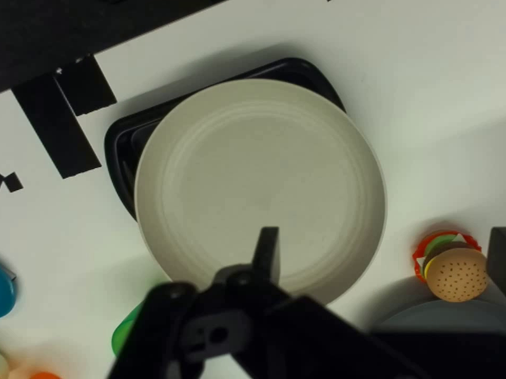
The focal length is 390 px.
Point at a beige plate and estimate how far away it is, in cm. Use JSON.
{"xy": [259, 161], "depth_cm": 40.5}
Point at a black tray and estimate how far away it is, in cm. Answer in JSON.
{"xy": [292, 70], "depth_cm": 36.7}
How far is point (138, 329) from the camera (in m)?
0.094
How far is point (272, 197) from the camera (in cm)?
41.8
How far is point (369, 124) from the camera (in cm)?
41.1
